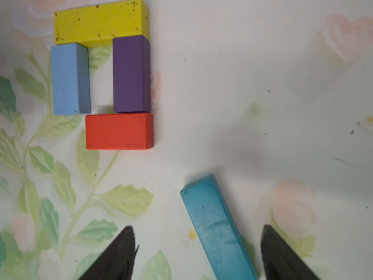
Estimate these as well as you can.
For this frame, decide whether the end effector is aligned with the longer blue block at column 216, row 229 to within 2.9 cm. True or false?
False.
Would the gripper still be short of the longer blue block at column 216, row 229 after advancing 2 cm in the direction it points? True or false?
True.
